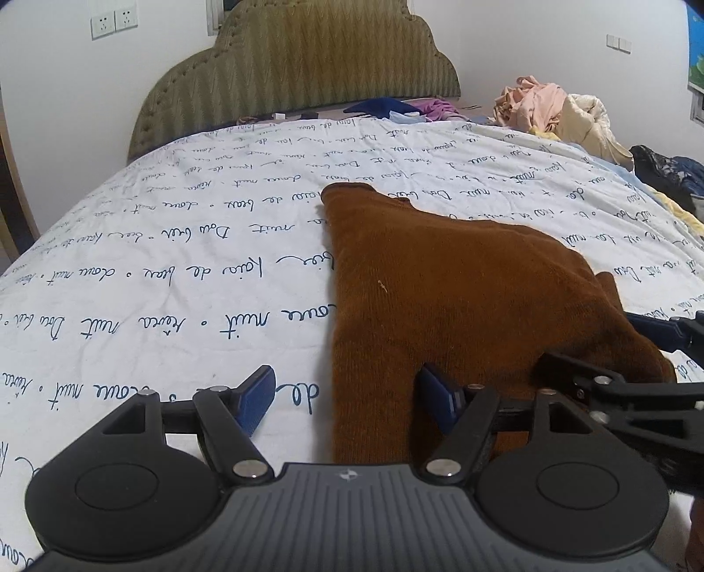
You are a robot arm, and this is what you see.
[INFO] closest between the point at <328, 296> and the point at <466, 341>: the point at <466, 341>
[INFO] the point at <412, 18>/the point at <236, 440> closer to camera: the point at <236, 440>
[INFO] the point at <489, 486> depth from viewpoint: 2.0 inches
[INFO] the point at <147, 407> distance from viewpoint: 3.1 inches
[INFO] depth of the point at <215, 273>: 10.8 inches
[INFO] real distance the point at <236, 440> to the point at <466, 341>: 5.1 inches
